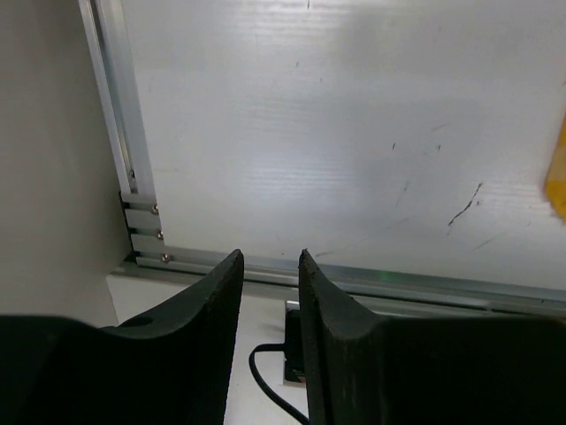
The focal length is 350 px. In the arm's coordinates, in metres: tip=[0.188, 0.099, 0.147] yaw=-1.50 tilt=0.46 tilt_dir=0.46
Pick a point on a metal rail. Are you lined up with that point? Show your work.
Metal rail: pixel (380, 282)
Spot straight below the gripper: (310, 158)
Offset right in the image ≈ 0.069 m
Offset up in the image ≈ -0.114 m
Image right, in the arm's axes = (cos(yaw), sin(yaw)) = (cos(-1.50), sin(-1.50)) = (0.071, -0.997)
Image up, in the arm's axes = (-sin(yaw), cos(yaw)) = (0.997, 0.071)
Move = offset right * image right + offset up * image up = 0.069 * (0.071, -0.997) + (-0.114) * (0.997, 0.071) = (-0.109, -0.077) m
Goal = tip + move = (0.188, 0.099) + (-0.109, -0.077) = (0.079, 0.022) m
Distance to move = sqrt((-0.109)^2 + (-0.077)^2) = 0.133 m
Lined up (within 0.02 m)? 0.133 >= 0.02, so no
